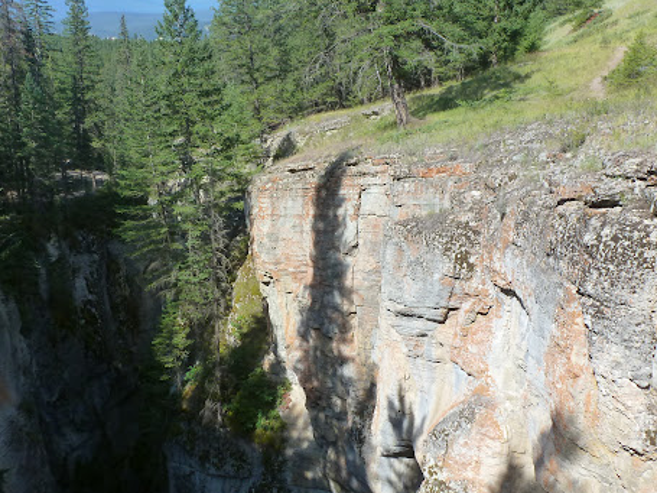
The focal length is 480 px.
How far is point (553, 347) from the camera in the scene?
25.6 feet

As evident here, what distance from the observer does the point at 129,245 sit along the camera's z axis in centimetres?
2744

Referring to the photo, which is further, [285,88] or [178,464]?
[285,88]

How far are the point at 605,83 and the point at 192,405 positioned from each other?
61.9 feet

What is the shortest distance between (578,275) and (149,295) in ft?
81.0

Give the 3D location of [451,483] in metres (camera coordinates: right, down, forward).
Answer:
(2.56, 4.96, 9.86)

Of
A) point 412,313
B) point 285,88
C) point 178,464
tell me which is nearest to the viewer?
point 412,313

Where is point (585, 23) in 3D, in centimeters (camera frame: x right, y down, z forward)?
(1705, -1472, 3336)

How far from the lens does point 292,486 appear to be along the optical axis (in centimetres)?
1648

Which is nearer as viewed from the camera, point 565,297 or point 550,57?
point 565,297

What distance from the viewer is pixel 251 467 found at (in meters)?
16.9

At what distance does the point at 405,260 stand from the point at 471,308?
1.89 meters

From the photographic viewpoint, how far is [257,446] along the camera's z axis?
55.6 feet

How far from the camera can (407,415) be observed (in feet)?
40.6

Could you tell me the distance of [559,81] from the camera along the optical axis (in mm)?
17675

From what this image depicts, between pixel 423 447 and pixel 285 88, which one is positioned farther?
pixel 285 88

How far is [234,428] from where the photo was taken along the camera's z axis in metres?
17.3

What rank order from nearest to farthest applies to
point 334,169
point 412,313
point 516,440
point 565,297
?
1. point 565,297
2. point 516,440
3. point 412,313
4. point 334,169

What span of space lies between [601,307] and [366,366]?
9.54 m

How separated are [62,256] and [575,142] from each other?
24.0m

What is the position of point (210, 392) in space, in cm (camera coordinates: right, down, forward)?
(-467, 574, 1839)

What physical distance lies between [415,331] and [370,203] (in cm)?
449

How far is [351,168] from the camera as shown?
1478 centimetres
